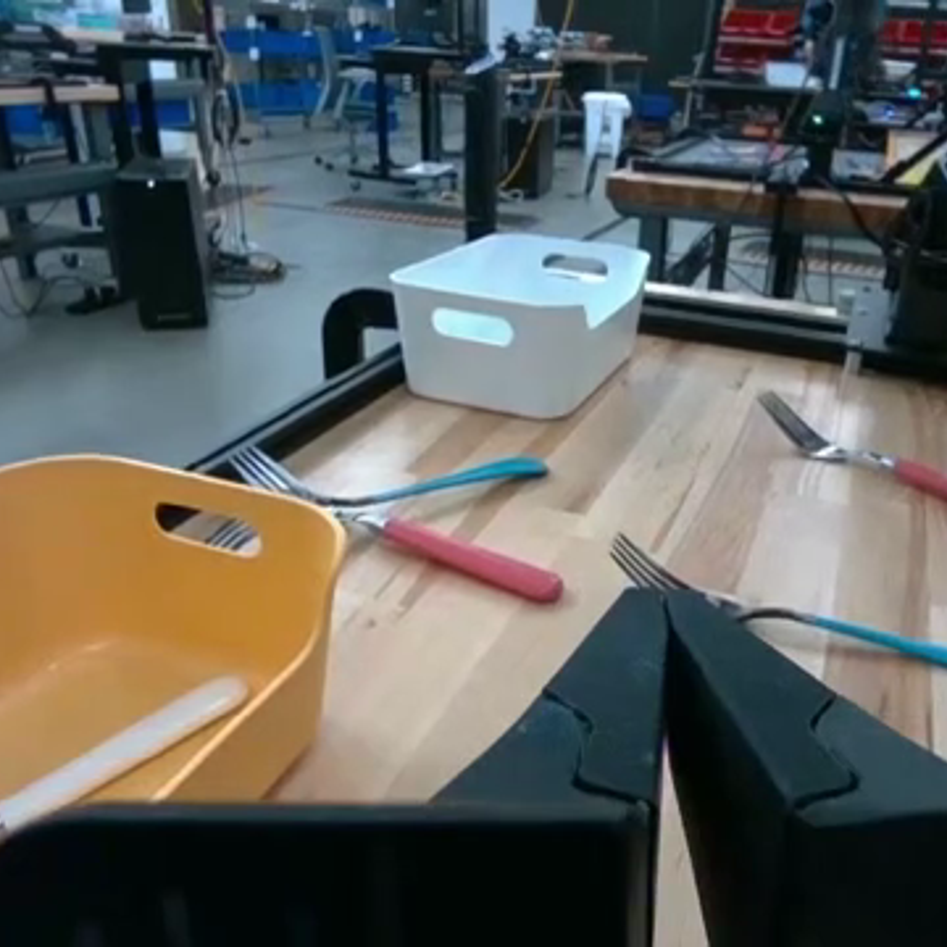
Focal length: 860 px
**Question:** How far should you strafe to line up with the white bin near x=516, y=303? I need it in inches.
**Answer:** left by 2.3

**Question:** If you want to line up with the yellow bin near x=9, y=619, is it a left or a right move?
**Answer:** left

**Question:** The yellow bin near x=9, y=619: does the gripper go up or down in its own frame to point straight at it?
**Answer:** down

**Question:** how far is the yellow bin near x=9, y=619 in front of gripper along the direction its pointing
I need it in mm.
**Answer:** 174

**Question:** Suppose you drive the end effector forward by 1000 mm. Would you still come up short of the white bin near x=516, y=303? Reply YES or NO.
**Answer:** NO.

